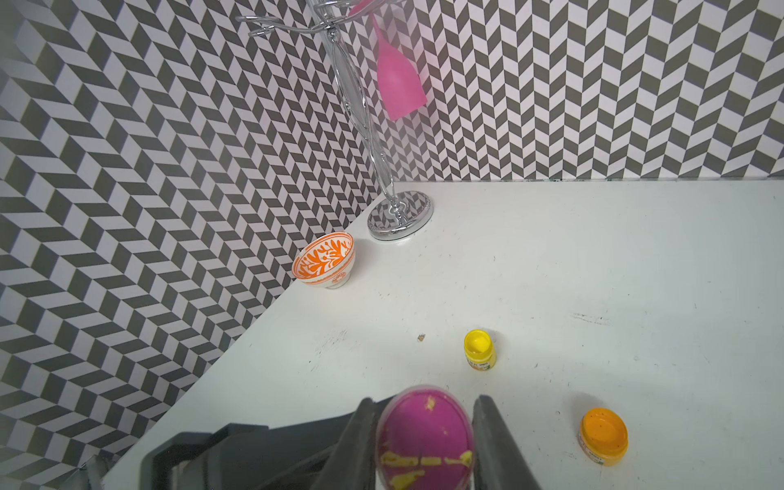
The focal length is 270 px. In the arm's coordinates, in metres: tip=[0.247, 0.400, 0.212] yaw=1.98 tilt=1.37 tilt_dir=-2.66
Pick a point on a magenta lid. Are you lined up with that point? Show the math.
Magenta lid: at (423, 440)
Where the gripper would land if it went straight down: (423, 423)
Error right in the picture ≈ 0.000 m
Error up in the picture ≈ -0.004 m
Picture right, in the arm's axes = (cos(yaw), sin(yaw)) = (cos(1.98), sin(1.98)) = (-0.398, 0.917)
Picture up, in the arm's axes = (-sin(yaw), cos(yaw)) = (-0.917, -0.398)
Move = error right · picture right + error up · picture up = 0.000 · (-0.398, 0.917) + (-0.004) · (-0.917, -0.398) = (0.004, 0.002) m
New position = tip + move = (0.247, 0.400) + (0.004, 0.002) = (0.251, 0.402) m
Distance to move = √(0.004² + 0.002²) = 0.004 m
Lined up (within 0.02 m)? 0.004 < 0.02, so yes
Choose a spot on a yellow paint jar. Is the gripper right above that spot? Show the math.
Yellow paint jar: at (479, 349)
Where the gripper would land if it went straight down: (423, 423)
Error right in the picture ≈ 0.015 m
Error up in the picture ≈ 0.134 m
Picture right, in the arm's axes = (cos(yaw), sin(yaw)) = (cos(1.98), sin(1.98)) = (-0.398, 0.917)
Picture up, in the arm's axes = (-sin(yaw), cos(yaw)) = (-0.917, -0.398)
Move = error right · picture right + error up · picture up = 0.015 · (-0.398, 0.917) + 0.134 · (-0.917, -0.398) = (-0.129, -0.040) m
New position = tip + move = (0.247, 0.400) + (-0.129, -0.040) = (0.118, 0.360) m
Distance to move = √((-0.129)² + (-0.040)²) = 0.135 m
Lined up (within 0.02 m)? 0.135 ≥ 0.02, so no
